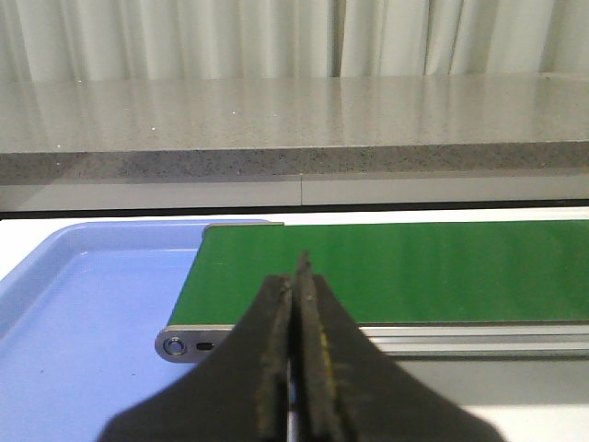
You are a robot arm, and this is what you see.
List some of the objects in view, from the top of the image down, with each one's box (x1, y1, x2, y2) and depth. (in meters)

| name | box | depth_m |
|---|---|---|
| blue plastic tray | [0, 220, 213, 441] | 0.418 |
| green board with metal frame | [168, 220, 589, 328] | 0.356 |

